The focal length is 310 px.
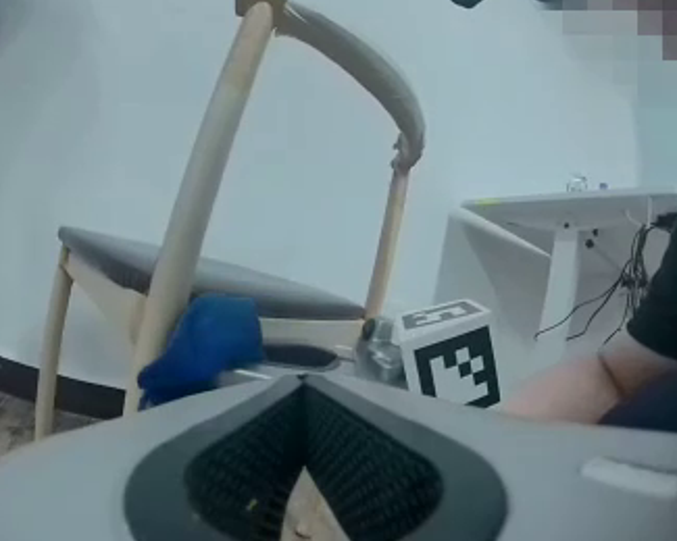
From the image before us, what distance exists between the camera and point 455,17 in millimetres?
980

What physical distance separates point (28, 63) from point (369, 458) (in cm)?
89.2

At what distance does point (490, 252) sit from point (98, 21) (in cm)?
137.4

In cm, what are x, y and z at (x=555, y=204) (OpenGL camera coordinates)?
(56.5, 15.3, -74.3)

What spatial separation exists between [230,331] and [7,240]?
0.657 metres

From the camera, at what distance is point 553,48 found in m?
1.387

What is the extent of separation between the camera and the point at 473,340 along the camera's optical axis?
0.599ft

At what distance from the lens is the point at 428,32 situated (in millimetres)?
912

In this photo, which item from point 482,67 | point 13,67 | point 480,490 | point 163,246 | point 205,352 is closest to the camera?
point 480,490

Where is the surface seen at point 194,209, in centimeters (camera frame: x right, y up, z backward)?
(-10.0, 4.2, -20.1)

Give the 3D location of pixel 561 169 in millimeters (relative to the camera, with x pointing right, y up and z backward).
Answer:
(1119, 462, -1382)

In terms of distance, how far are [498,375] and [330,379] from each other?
0.421 ft

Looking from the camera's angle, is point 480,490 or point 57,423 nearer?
point 480,490

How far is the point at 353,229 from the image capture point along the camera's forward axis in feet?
2.716

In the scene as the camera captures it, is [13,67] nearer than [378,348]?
No

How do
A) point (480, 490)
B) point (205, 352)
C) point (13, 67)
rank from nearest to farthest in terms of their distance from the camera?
point (480, 490), point (205, 352), point (13, 67)

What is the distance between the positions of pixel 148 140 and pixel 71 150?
0.170 m

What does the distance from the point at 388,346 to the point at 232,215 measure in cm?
55.9

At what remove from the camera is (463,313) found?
19.4cm

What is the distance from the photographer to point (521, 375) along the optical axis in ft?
4.342

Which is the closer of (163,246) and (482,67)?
(163,246)

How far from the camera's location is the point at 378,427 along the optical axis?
0.268 ft

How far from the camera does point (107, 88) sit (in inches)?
19.52
